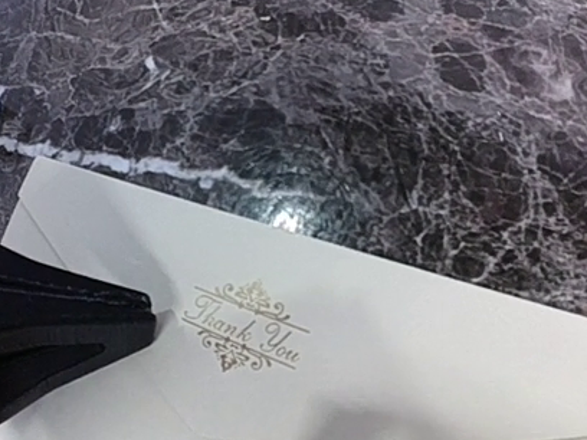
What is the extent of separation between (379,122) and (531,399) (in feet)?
0.266

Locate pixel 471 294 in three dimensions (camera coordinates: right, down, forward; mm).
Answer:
(42, 17, 110)

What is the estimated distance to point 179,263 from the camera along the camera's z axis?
0.138m

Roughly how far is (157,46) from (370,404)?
14.3cm

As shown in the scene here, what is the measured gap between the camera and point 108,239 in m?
0.150

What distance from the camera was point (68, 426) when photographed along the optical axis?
0.427 feet

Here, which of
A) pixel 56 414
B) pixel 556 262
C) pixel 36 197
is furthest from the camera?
pixel 36 197

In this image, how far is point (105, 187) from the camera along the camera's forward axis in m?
0.157

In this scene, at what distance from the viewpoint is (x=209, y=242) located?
0.138 meters

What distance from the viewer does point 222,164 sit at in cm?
14.5

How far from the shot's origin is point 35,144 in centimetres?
17.9

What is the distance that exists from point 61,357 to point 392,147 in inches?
4.12

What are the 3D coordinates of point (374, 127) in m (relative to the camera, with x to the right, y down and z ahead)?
(0.022, -0.025, 0.133)

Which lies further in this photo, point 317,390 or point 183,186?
point 183,186

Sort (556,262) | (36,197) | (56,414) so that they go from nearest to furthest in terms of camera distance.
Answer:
(556,262) < (56,414) < (36,197)

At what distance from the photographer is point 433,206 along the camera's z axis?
0.120 meters

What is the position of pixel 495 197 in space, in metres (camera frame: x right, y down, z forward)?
(0.050, -0.005, 0.116)

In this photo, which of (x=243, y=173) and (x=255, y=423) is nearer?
(x=255, y=423)

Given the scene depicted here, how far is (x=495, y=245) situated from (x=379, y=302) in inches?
1.24

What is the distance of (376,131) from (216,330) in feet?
0.224

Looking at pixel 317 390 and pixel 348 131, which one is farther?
pixel 348 131

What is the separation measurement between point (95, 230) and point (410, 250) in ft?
0.327

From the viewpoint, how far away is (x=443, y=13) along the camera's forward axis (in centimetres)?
13.7
